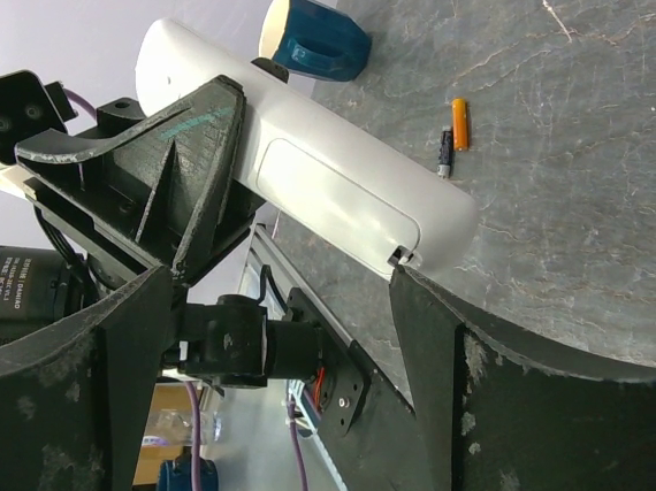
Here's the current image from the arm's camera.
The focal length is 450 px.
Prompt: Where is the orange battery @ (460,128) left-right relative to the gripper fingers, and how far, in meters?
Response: I'd say 0.14 meters right.

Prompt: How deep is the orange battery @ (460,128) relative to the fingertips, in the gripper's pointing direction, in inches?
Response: The orange battery @ (460,128) is 8 inches ahead.

